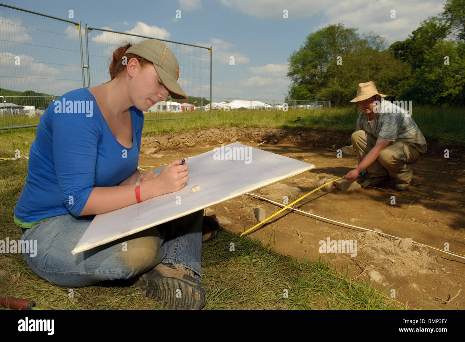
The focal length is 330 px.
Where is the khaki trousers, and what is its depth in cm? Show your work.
Location: (387, 157)
Endpoints: (351, 139), (411, 169)
Size in the image = √((411 − 351)² + (169 − 139)²) = 67 px
True size ≈ 53.6 cm
Depth = focal length × true size ÷ size in the image = 330 × 53.6 ÷ 67 = 264.0 cm
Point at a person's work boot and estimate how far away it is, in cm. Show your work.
Location: (173, 287)
Endpoints: (140, 276), (206, 298)
Size in the image = √((206 − 140)² + (298 − 276)²) = 70 px
True size ≈ 23.1 cm
Depth = focal length × true size ÷ size in the image = 330 × 23.1 ÷ 70 = 108.9 cm
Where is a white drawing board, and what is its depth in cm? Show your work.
Location: (209, 194)
Endpoints: (71, 252), (313, 164)
Size in the image = √((313 − 71)² + (252 − 164)²) = 258 px
True size ≈ 81.5 cm
Depth = focal length × true size ÷ size in the image = 330 × 81.5 ÷ 258 = 104.2 cm
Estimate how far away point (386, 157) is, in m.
2.583
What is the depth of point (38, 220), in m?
1.138
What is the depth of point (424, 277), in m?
1.468
